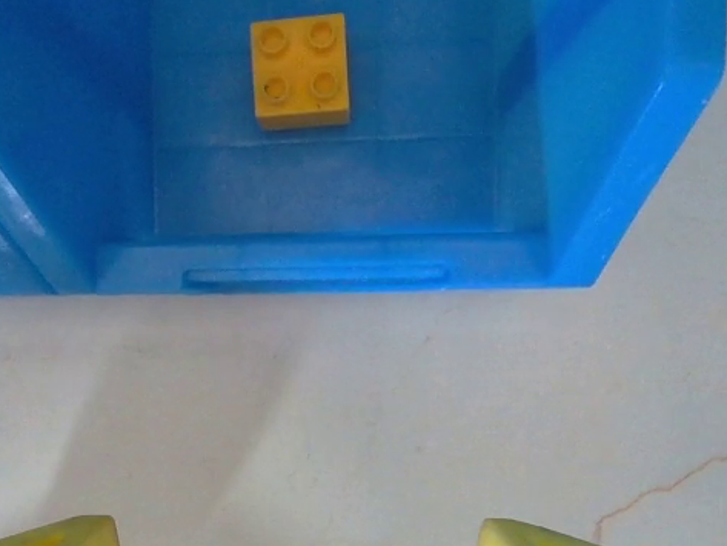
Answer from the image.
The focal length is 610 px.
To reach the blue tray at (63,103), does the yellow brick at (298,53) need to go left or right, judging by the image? left
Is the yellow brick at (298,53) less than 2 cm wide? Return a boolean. False
